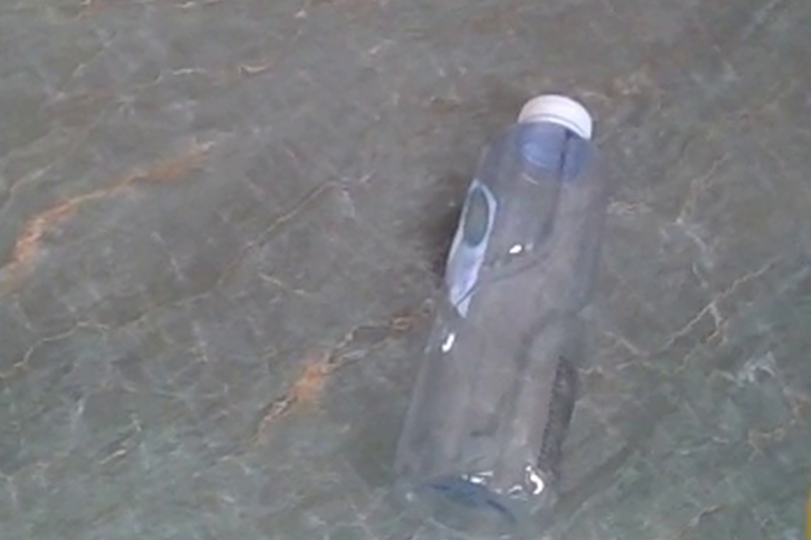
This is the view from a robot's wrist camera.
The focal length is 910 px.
Q: Estimate how far the bottle sits to the left or right of the gripper tips. Roughly is fine.
A: Centering the tool tip on the bottle calls for a sideways translation of 5 centimeters to the right.
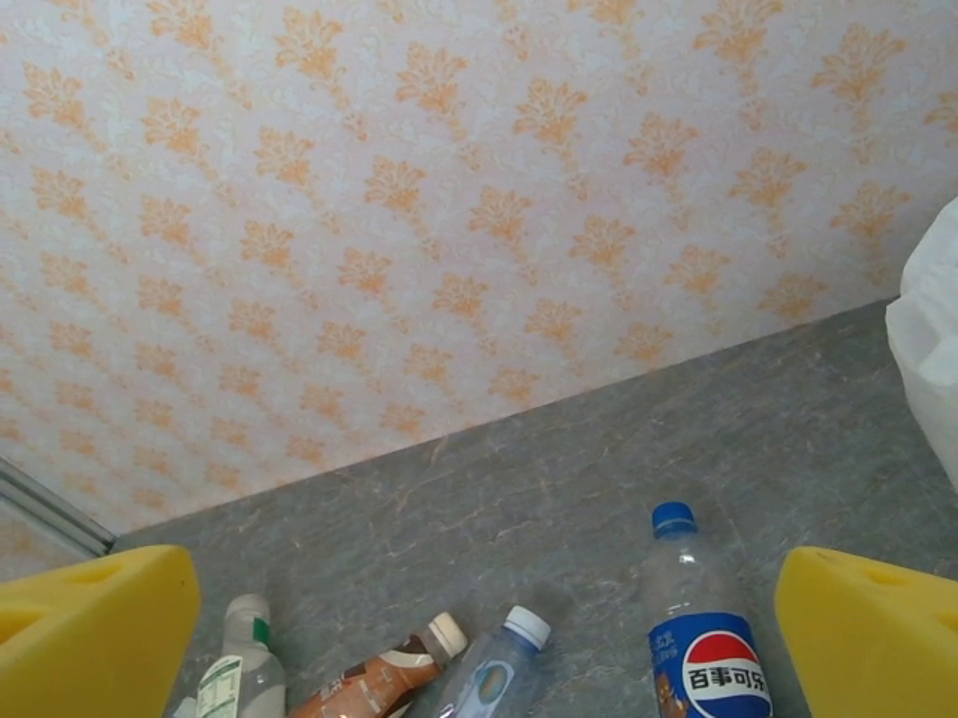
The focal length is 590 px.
Q: Estimate how far the Pepsi bottle located at x=704, y=660 sits to the left or right of the gripper tips. Roughly is fine.
A: Centering the tool tip on the Pepsi bottle located at x=704, y=660 calls for a sideways translation of 13 centimeters to the right.
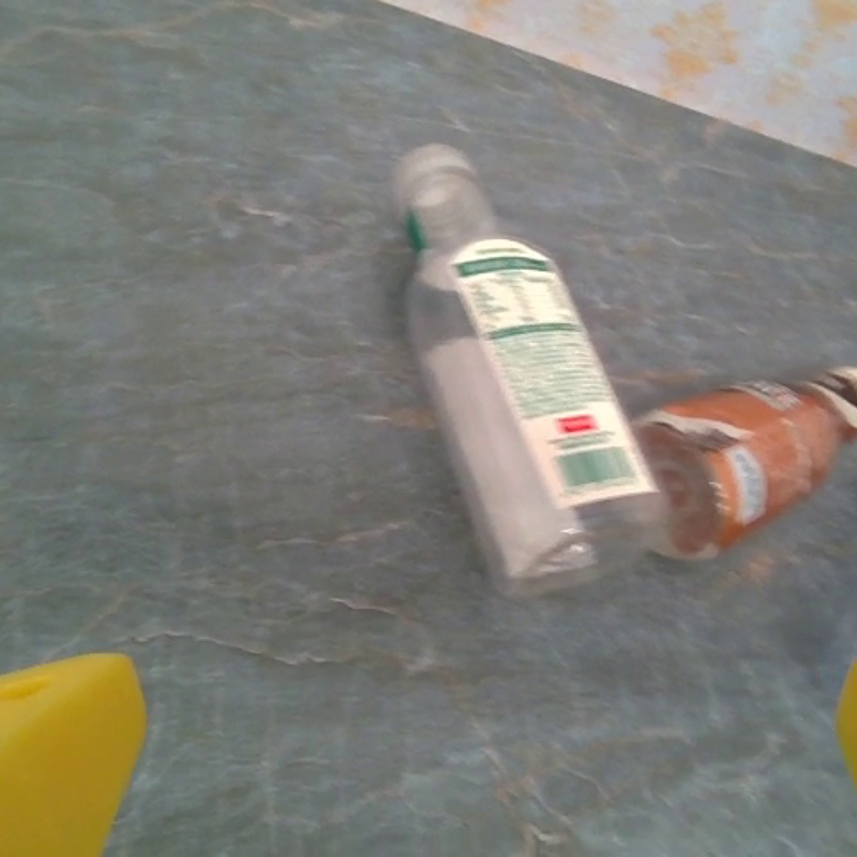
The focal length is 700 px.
Q: Estimate how far the white-label bottle located at x=516, y=422 sits to the left or right of the gripper tips. Roughly is fine.
A: Centering the tool tip on the white-label bottle located at x=516, y=422 calls for a sideways translation of 1 centimeter to the right.
